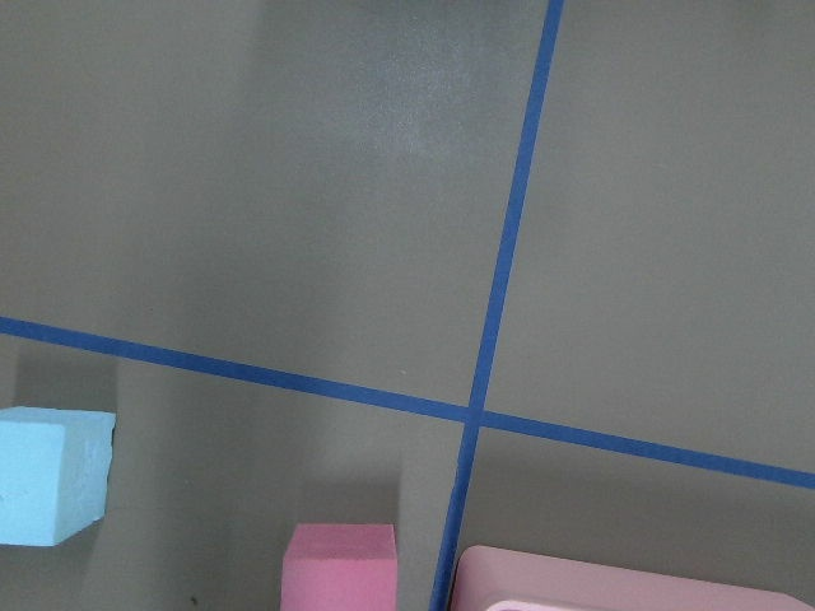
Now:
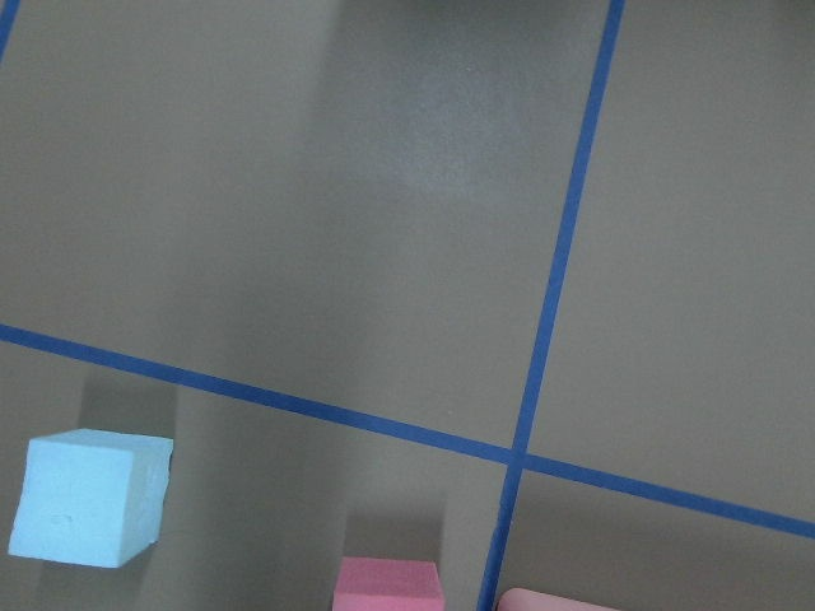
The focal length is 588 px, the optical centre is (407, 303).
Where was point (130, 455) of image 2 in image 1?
[61, 429]
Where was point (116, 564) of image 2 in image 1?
[52, 542]
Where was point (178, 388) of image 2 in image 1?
[119, 361]
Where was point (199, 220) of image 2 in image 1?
[133, 183]
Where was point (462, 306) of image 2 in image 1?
[414, 264]
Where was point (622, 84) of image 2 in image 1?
[571, 30]
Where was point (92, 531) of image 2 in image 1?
[26, 509]
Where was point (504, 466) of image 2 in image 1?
[461, 424]
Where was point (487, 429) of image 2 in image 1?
[443, 389]
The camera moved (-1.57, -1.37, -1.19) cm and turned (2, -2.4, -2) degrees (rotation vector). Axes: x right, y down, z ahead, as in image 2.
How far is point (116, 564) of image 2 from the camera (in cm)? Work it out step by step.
Same point in image 1: (52, 542)
Lens distortion: small
With the camera's turn undone = (52, 542) rotated by (-2, 2.4, 2) degrees = (72, 548)
Disparity in x = 72 - 116 = -44 px
Pixels from centre = 72 - 407 = -335 px
Depth = (focal length × move right - pixels from centre × move ahead) / disparity = (588 × (-1.57) - (-335) × (-1.19)) / (-44) = (-923.16 - 398.65) / (-44) = -1321.81 / (-44) = 30.0 cm
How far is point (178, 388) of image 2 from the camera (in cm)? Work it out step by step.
Same point in image 1: (119, 361)
Lens distortion: small
With the camera's turn undone = (119, 361) rotated by (-2, 2.4, 2) degrees = (146, 371)
Disparity in x = 146 - 178 = -32 px
Pixels from centre = 146 - 407 = -261 px
Depth = (focal length × move right - pixels from centre × move ahead) / disparity = (588 × (-1.57) - (-261) × (-1.19)) / (-32) = (-923.16 - 310.59) / (-32) = -1233.75 / (-32) = 38.6 cm
